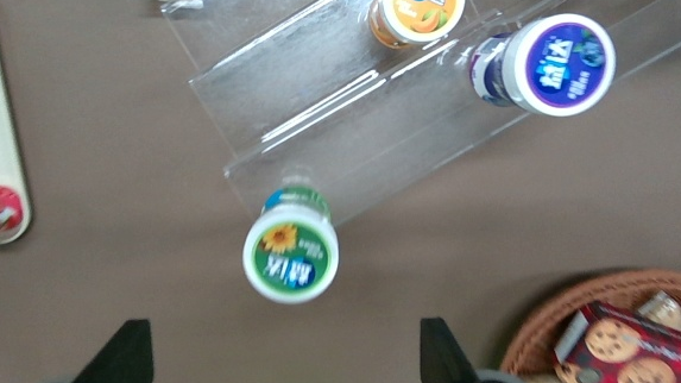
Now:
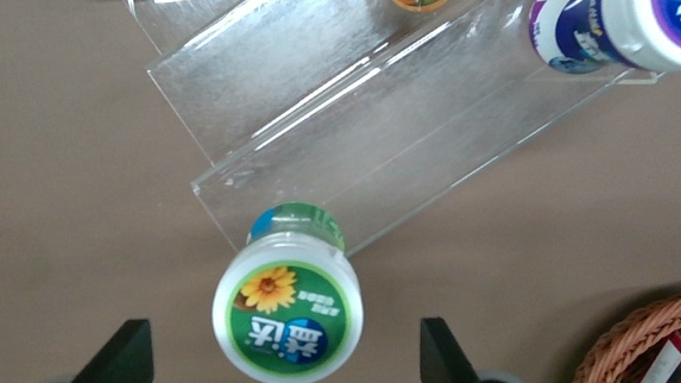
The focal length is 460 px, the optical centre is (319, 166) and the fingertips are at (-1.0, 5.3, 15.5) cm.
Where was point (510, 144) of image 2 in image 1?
[453, 154]
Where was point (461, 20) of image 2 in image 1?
[423, 62]
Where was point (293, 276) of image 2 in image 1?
[296, 231]
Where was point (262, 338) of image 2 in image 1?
[273, 270]
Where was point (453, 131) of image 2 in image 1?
[413, 142]
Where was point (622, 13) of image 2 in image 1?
[511, 77]
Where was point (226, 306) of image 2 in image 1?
[252, 248]
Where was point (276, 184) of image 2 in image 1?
[283, 173]
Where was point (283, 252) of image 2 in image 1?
[290, 215]
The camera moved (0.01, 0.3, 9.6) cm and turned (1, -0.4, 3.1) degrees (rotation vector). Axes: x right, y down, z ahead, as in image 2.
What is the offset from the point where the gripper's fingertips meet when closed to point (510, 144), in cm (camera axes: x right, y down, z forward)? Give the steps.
Match in image 1: (453, 154)
Lens distortion: small
With the camera's turn undone = (453, 154) rotated by (-1, 0.4, -3.1) degrees = (456, 155)
Disparity in x = 456 - 510 = -54 px
Pixels from centre = 456 - 319 = 137 px
Depth = (focal length · move right - pixels from centre · move ahead) / disparity = (460 · 0.01 - 137 · 9.6) / (-54) = (4.6 - 1315.2) / (-54) = -1310.6 / (-54) = 24.3 cm
Right of the camera = (x - centre x) · depth / focal length = (510 - 319) · 24.3 / 460 = 10.1 cm
Down from the camera = (y - centre y) · depth / focal length = (144 - 166) · 24.3 / 460 = -1.2 cm
From the fingertips = (right, down, depth) - fingertips = (10.1, -1.2, 24.3) - (-1.0, 5.3, 15.5) = (11.1, -6.5, 8.8) cm
If I closed now, would that point be between the fingertips? no
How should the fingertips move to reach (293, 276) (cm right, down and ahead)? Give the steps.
Match in image 1: (296, 231)
Lens distortion: small
With the camera's turn undone = (296, 231) rotated by (-1, 0.4, -3.1) degrees = (303, 240)
Disparity in y = 240 - 276 = -36 px
Pixels from centre = 240 - 166 = 74 px
Depth = (focal length · move down - pixels from centre · move ahead) / disparity = (460 · 0.3 - 74 · 9.6) / (-36) = (138 - 710.4) / (-36) = -572.4 / (-36) = 15.9 cm
Right of the camera = (x - centre x) · depth / focal length = (293 - 319) · 15.9 / 460 = -0.9 cm
Down from the camera = (y - centre y) · depth / focal length = (276 - 166) · 15.9 / 460 = 3.8 cm
From the fingertips = (right, down, depth) - fingertips = (-0.9, 3.8, 15.9) - (-1.0, 5.3, 15.5) = (0.1, -1.5, 0.4) cm
If I closed now, would that point be between the fingertips? maybe
